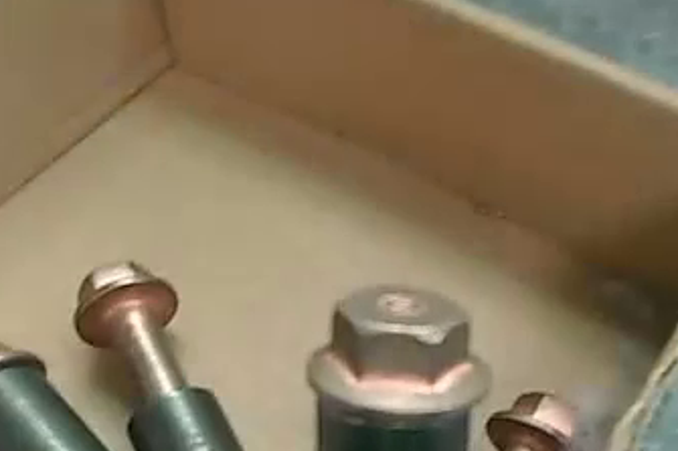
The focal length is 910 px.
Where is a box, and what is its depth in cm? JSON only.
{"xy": [191, 89], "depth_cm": 23.7}
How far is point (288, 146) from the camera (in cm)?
22.8
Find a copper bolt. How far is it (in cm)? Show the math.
Pixel: (128, 302)
Edges: (121, 263), (132, 373)
Size in pixels = sqrt((132 - 121)^2 + (373 - 263)^2) = 111 px
True size: about 2.3 cm
Depth = focal length * true size / size in pixels = 910 * 2.3 / 111 = 18.9 cm
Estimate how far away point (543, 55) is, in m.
0.176
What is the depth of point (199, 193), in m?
0.218
